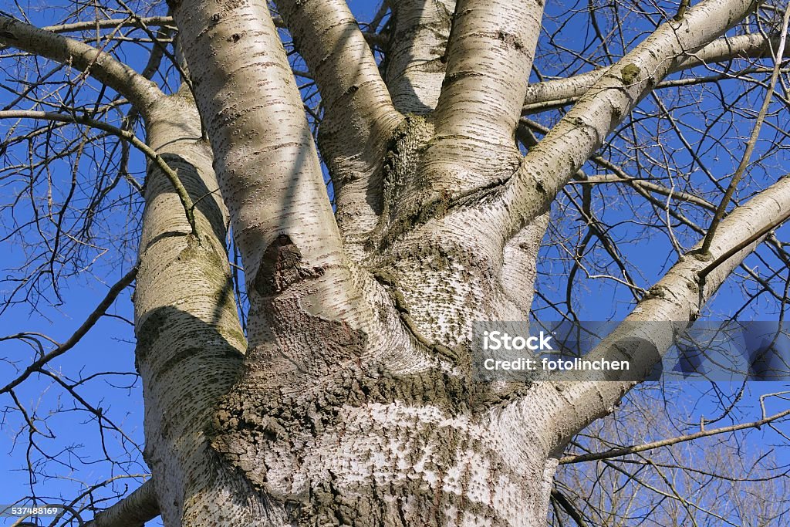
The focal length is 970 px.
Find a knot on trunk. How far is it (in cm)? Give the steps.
Pixel: (282, 268)
Endpoints: (254, 288), (301, 253)
Size in pixels = √((301 - 254)² + (288 - 253)²) = 59 px
True size ≈ 13.0 cm
Depth = focal length × true size / size in pixels = 970 × 13.0 / 59 = 213.7 cm
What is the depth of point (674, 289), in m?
2.67
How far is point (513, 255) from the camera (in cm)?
258.9
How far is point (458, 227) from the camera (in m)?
2.41
